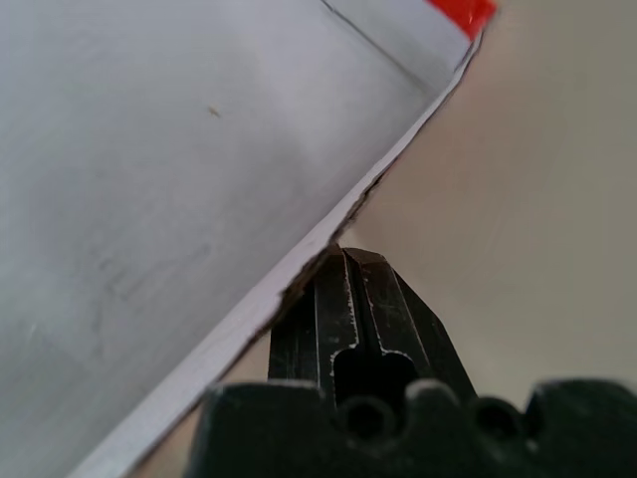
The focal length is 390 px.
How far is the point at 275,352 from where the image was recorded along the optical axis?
6.5 centimetres

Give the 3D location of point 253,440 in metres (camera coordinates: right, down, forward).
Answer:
(-0.008, 0.027, 0.052)

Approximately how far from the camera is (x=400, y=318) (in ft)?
0.222

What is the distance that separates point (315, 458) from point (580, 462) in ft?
0.107

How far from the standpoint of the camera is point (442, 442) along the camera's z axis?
0.053 m

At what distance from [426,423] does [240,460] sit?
0.026 m

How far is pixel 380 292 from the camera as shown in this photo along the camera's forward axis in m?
0.072

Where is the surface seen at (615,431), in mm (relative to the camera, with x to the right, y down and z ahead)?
(38, 25, 50)

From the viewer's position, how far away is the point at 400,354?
0.062 m

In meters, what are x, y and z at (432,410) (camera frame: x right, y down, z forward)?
(0.017, 0.025, 0.057)

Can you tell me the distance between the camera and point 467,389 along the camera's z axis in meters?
0.060

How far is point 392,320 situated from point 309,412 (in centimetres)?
2.1

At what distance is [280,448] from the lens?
0.170 feet

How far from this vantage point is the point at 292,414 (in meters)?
0.055

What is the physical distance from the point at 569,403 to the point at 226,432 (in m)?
0.047

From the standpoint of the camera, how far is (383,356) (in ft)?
0.206
